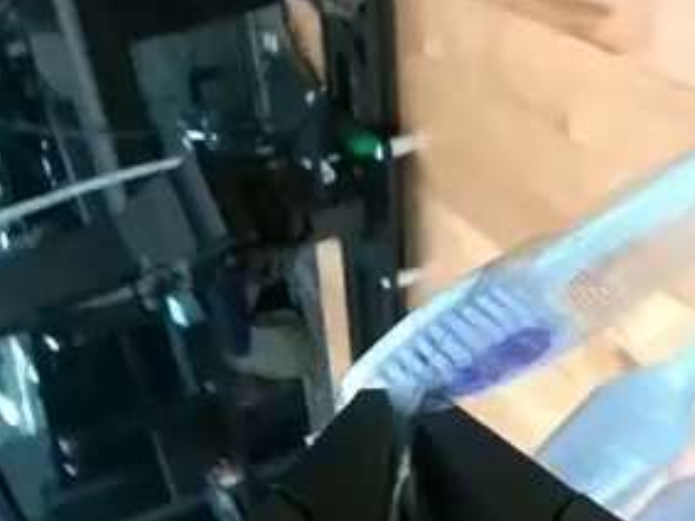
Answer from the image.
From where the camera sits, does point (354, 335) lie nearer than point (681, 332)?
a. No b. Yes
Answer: a
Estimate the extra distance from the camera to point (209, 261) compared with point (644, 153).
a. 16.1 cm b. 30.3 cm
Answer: a
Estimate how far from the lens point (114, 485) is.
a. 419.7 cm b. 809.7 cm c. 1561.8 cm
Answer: a
